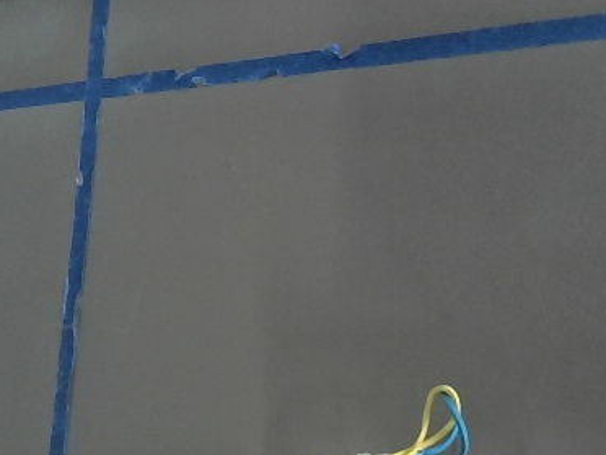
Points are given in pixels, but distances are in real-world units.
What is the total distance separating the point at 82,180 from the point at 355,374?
0.554 ft

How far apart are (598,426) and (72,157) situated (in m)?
0.27

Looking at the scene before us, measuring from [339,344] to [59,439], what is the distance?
14.6cm

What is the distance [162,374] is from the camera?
1.091 feet

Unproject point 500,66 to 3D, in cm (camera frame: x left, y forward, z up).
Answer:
(-7.7, 29.4, 6.2)

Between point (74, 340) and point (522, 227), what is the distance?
0.692 ft

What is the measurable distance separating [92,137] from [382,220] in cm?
15.7

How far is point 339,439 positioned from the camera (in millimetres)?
293

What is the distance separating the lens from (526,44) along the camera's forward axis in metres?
0.29

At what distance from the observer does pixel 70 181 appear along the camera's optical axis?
374 mm

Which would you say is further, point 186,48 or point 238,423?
point 186,48

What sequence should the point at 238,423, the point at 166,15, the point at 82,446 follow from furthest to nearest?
the point at 166,15, the point at 82,446, the point at 238,423

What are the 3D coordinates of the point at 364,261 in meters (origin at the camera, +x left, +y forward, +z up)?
(-0.025, 0.303, -0.014)

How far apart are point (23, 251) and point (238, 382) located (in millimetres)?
138

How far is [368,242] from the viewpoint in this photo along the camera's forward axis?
11.94 inches

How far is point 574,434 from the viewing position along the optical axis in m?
0.26

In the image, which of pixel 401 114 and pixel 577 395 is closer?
pixel 577 395

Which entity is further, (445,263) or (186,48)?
(186,48)

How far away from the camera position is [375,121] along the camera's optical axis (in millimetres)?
312

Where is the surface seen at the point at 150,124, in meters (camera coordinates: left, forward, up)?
(0.071, 0.360, 0.048)

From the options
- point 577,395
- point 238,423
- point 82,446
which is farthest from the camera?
point 82,446

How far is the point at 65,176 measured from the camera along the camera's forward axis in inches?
14.80

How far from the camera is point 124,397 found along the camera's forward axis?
0.34m
